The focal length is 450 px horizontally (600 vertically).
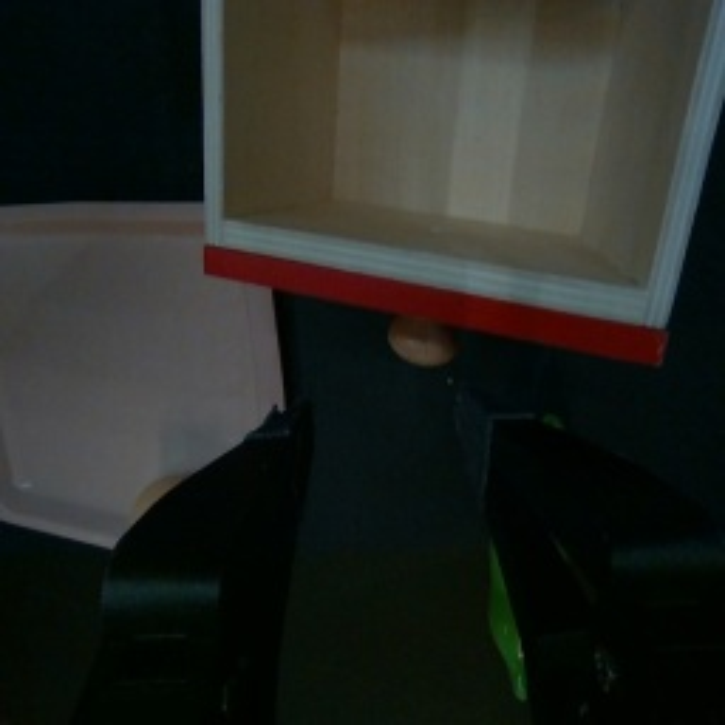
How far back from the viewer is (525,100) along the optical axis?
16.0 centimetres

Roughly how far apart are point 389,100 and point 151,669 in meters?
0.157

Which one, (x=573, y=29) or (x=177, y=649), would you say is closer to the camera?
(x=177, y=649)

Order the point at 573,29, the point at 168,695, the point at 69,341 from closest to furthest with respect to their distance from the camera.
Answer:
the point at 168,695 → the point at 573,29 → the point at 69,341

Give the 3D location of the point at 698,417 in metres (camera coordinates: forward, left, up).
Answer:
(0.169, -0.128, -0.017)

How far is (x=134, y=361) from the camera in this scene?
25.2 cm

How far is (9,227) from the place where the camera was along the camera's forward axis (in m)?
0.258

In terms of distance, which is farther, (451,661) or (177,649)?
(451,661)

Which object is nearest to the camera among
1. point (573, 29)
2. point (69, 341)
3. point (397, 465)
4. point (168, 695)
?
point (168, 695)

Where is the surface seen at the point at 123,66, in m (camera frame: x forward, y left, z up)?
(0.222, 0.122, 0.111)

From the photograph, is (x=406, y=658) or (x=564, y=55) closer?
(x=564, y=55)

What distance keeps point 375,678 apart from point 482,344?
0.482ft

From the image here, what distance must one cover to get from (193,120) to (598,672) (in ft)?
0.738

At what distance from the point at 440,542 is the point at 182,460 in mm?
147

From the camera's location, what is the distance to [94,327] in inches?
10.11

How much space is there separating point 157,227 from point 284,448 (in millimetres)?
167

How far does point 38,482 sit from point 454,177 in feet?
0.990

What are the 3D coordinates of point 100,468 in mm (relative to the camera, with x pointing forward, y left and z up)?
(273, 164, -50)

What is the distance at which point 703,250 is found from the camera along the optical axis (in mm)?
160

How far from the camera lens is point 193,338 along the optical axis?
23.7 cm

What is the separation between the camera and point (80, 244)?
25.0cm

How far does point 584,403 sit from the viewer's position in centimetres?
18.1

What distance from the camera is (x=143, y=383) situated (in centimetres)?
25.2
